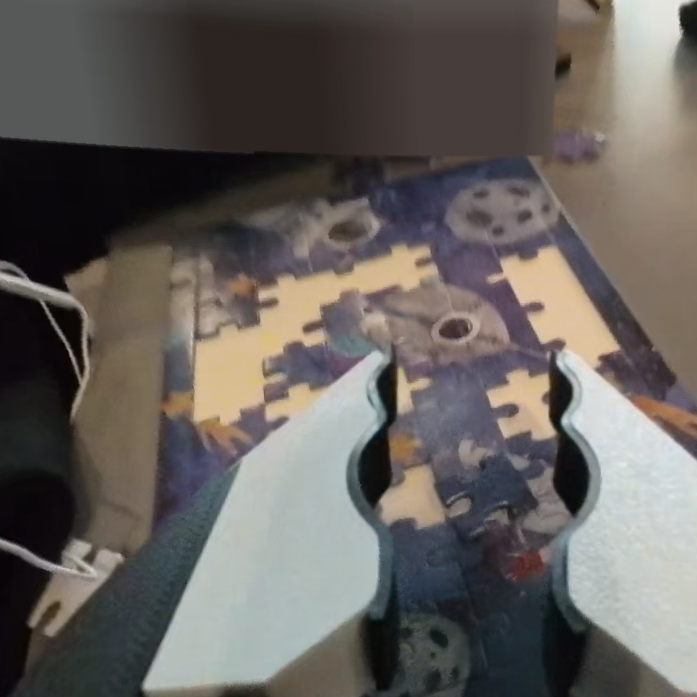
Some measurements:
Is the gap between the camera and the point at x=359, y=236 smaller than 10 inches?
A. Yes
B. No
B

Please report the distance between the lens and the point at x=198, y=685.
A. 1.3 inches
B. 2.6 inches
B

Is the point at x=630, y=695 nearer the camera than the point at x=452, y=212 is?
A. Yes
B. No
A

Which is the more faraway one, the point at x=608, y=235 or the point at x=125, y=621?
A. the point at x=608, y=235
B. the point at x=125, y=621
A

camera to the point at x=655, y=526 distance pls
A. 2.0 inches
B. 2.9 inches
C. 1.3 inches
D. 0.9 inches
B

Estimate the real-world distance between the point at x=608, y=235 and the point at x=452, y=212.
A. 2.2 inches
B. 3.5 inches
B

